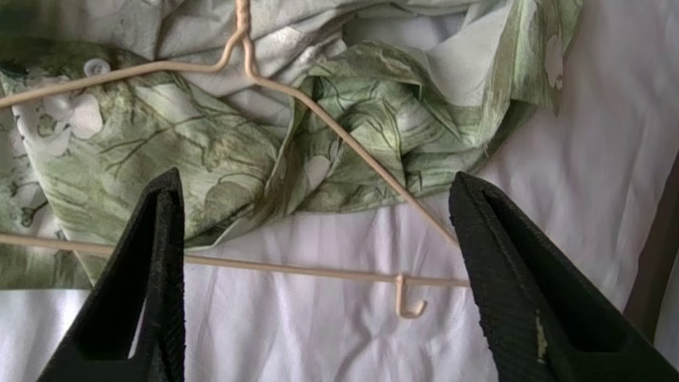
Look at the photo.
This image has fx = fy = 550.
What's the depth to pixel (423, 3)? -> 31.1 cm.
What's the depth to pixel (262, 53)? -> 28.4 cm.
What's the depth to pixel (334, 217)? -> 34.0 cm.
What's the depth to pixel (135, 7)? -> 25.4 cm.
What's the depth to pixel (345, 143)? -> 31.6 cm.
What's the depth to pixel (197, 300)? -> 32.2 cm.
